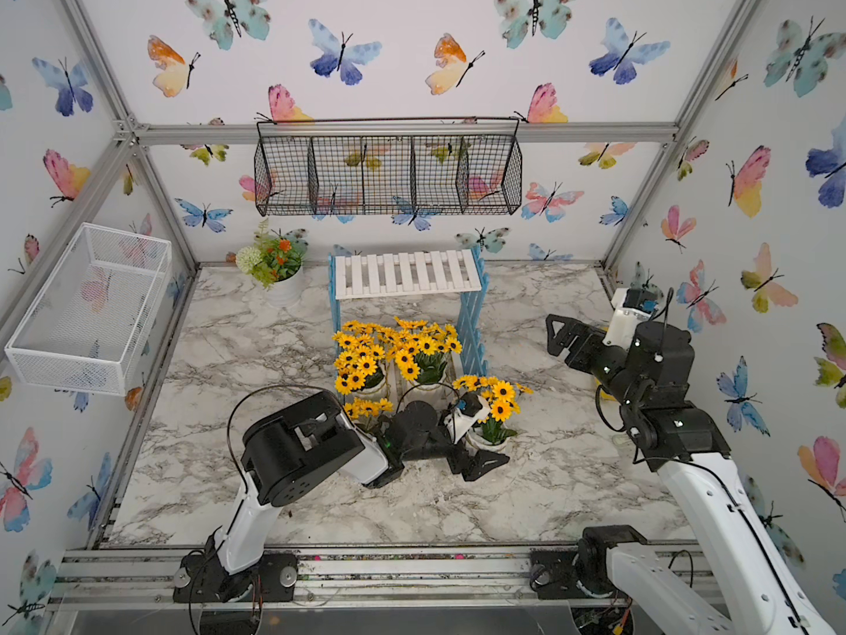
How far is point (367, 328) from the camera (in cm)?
88.4
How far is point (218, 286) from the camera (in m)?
1.187
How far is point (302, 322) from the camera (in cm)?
111.4
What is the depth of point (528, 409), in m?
0.964
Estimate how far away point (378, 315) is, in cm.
112.5
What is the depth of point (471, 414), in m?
0.753
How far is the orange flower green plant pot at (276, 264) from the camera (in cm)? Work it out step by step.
Edge pixels: (259, 282), (294, 247)
Actual size ≈ 11.4 cm
Apparent size = √((294 - 259)² + (282 - 247)²) = 49 px
Focal length ≈ 440 px
Distance = focal length × actual size / apparent size = 440 × 11.4 / 49 = 102.4 cm
